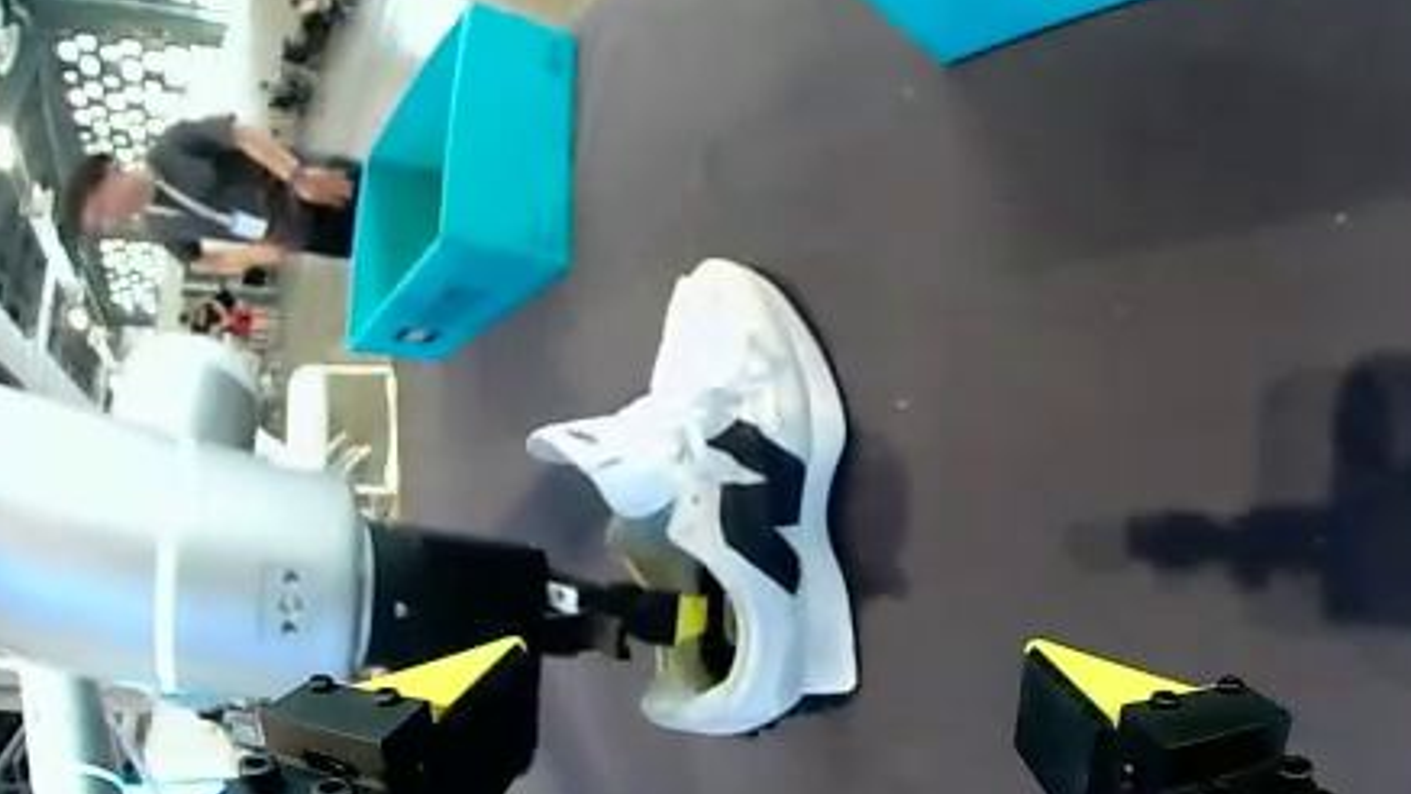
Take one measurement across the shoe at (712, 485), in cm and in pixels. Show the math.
Physical size: about 22.3 cm
Opposite edges: (655, 355), (804, 695)
Size in the image = sqrt((804 - 655)^2 + (695 - 355)^2) = 371 px
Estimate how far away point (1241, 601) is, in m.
0.251
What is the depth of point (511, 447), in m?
0.696
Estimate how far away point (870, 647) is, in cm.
38.7
